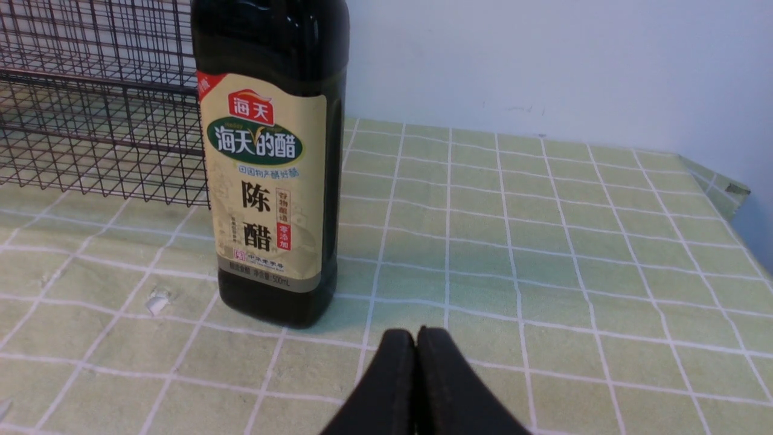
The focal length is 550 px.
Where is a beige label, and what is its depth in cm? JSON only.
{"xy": [261, 122], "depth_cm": 25.8}
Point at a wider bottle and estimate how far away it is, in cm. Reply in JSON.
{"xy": [269, 43], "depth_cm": 23.4}
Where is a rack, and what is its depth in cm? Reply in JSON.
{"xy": [100, 128], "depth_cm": 51.1}
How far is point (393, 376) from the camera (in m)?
0.093
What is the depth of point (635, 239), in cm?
45.6
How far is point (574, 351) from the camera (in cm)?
34.8
